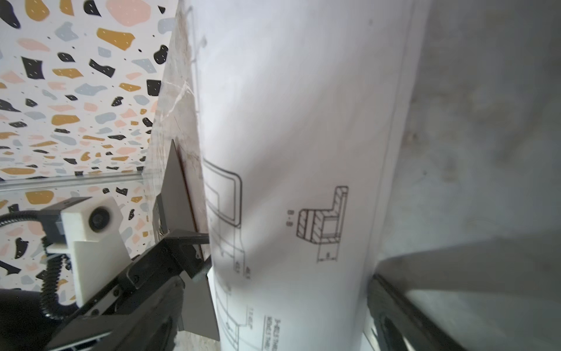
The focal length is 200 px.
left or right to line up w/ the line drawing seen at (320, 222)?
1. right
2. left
1. right
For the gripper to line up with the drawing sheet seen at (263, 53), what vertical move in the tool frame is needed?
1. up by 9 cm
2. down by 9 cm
1. up by 9 cm
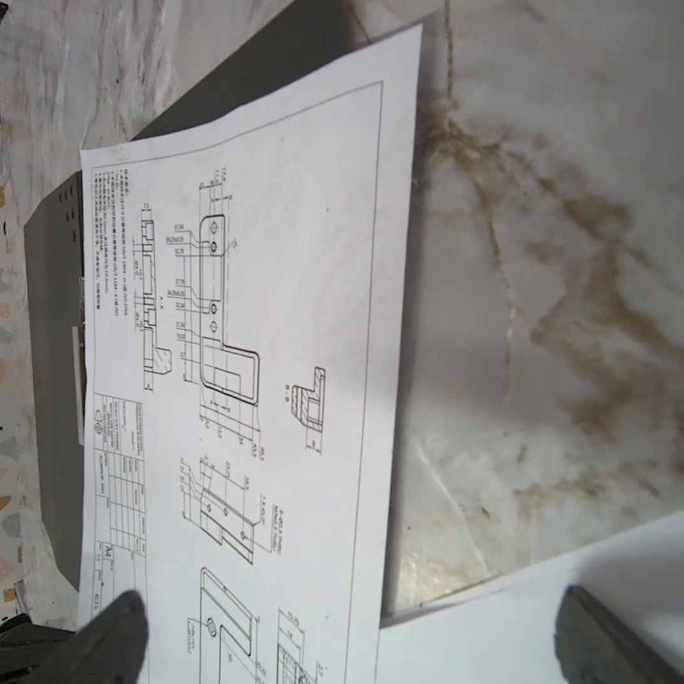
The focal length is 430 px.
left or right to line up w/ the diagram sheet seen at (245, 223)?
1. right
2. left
2. left
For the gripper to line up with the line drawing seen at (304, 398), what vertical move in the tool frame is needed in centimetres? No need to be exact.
Up by 1 cm
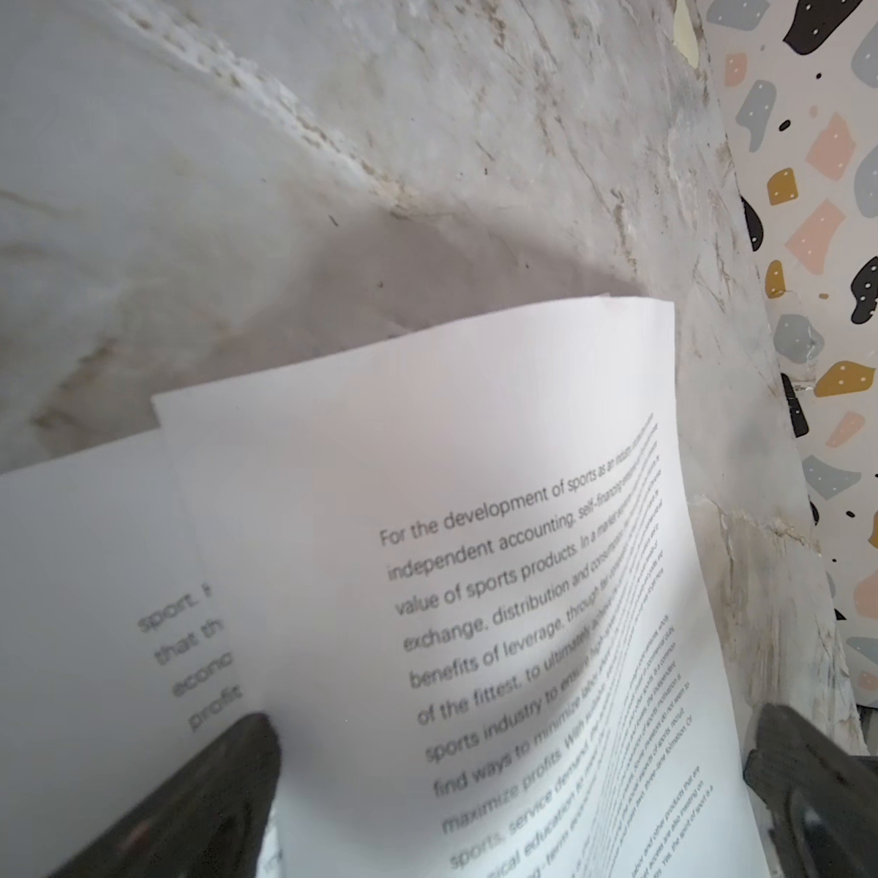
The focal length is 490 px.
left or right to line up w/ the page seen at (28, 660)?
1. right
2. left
2. left
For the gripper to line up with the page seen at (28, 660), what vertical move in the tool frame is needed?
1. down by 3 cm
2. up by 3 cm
2. up by 3 cm
